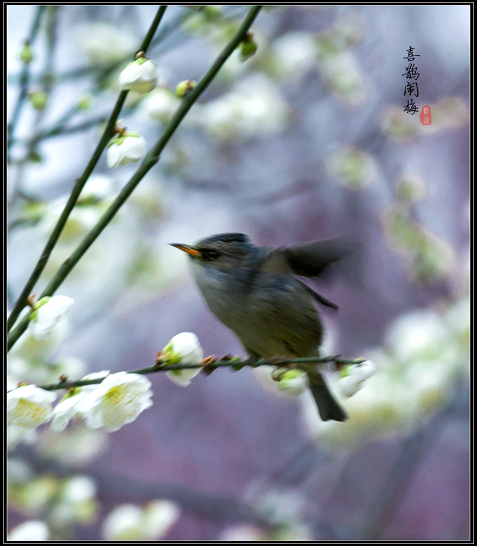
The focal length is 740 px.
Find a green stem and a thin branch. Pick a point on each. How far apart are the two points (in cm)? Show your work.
Green stem: pixel (139, 173), depth ≈ 40.5 cm
Thin branch: pixel (211, 366), depth ≈ 39.4 cm
Difference in the image plane ≈ 11.2 cm
Depth difference = 40.5 - 39.4 = 1.1 cm
Total distance = √(difference in the image plane² + depth difference²) = √(11.2² + 1.1²) = 11.3 cm
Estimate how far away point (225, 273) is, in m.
0.54
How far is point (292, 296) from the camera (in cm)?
55.4
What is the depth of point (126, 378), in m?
0.39
